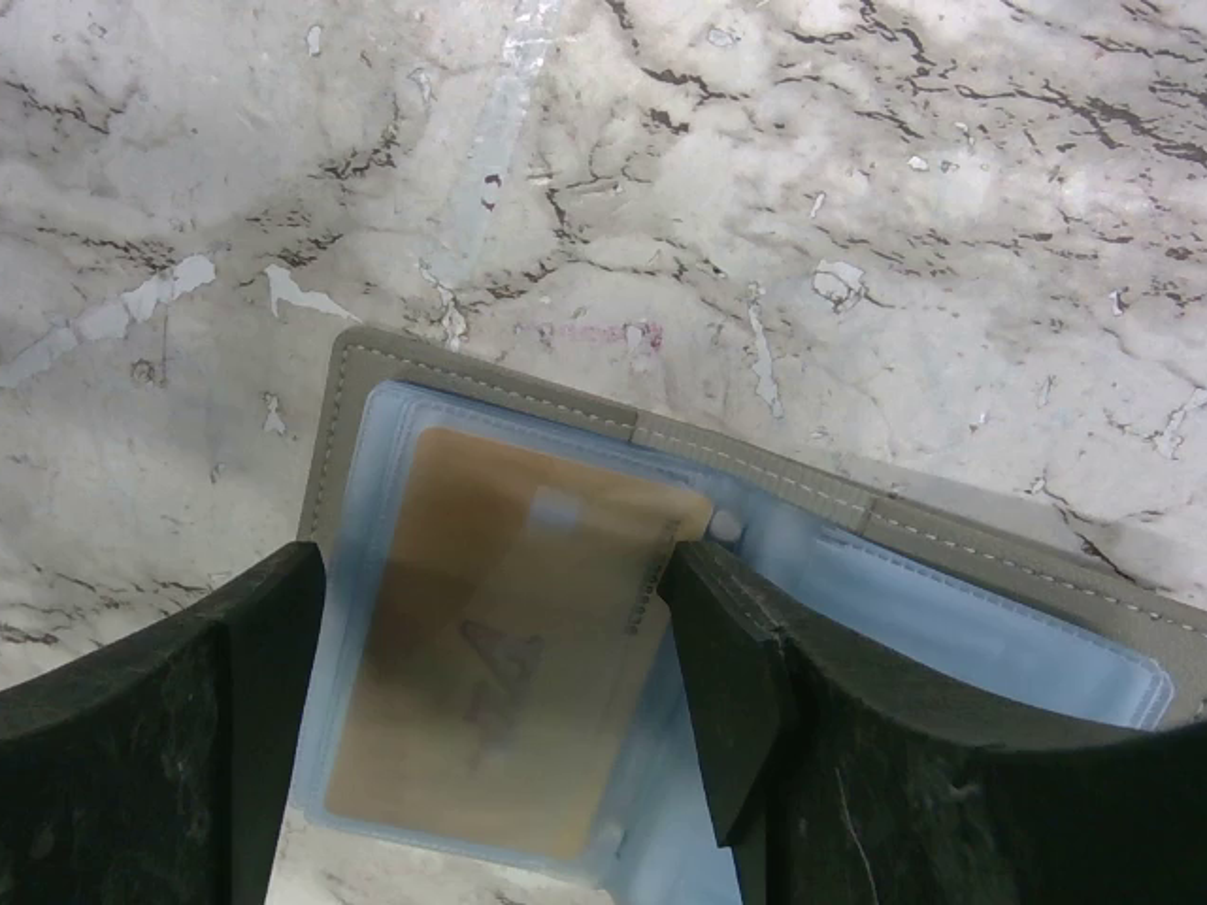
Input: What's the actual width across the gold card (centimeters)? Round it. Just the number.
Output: 5
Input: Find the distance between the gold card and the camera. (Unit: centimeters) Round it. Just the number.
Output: 15
